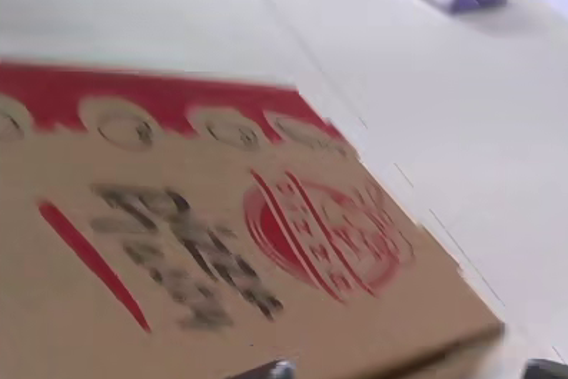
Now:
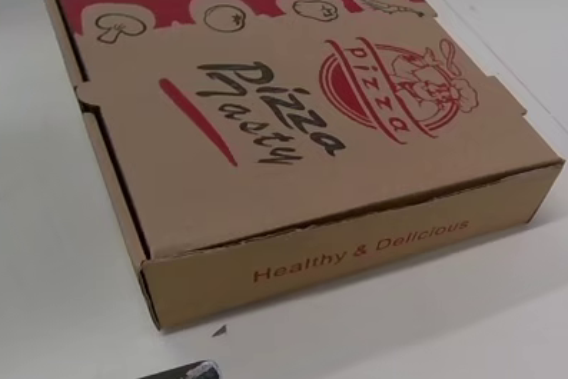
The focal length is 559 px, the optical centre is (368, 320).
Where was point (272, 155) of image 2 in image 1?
[195, 315]
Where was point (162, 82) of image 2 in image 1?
[43, 206]
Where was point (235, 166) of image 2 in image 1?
[147, 331]
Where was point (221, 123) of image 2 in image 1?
[125, 269]
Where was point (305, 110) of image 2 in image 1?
[231, 257]
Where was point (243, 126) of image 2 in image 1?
[155, 274]
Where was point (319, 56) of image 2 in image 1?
[242, 190]
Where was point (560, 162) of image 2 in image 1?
[501, 328]
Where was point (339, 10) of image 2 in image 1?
[258, 137]
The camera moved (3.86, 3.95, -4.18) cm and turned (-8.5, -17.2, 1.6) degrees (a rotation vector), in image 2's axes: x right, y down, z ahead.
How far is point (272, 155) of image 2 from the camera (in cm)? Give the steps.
Match in image 1: (195, 315)
Lens distortion: small
Corrected for the turn = (195, 315) rotated by (8.5, 17.2, -1.6) degrees = (366, 235)
Parallax in x = 366 - 272 = 94 px
Pixels from centre = 366 - 368 = -2 px
Depth = (focal length × move right - pixels from centre × move ahead) / parallax = (559 × 3.86 - (-2) × (-4.18)) / 94 = (2157.74 - 8.36) / 94 = 2149.38 / 94 = 22.9 cm
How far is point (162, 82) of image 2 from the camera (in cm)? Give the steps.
Match in image 1: (43, 206)
Lens distortion: small
Corrected for the turn = (43, 206) rotated by (8.5, 17.2, -1.6) degrees = (228, 141)
Parallax in x = 228 - 162 = 66 px
Pixels from centre = 228 - 368 = -140 px
Depth = (focal length × move right - pixels from centre × move ahead) / parallax = (559 × 3.86 - (-140) × (-4.18)) / 66 = (2157.74 - 585.2) / 66 = 1572.54 / 66 = 23.8 cm
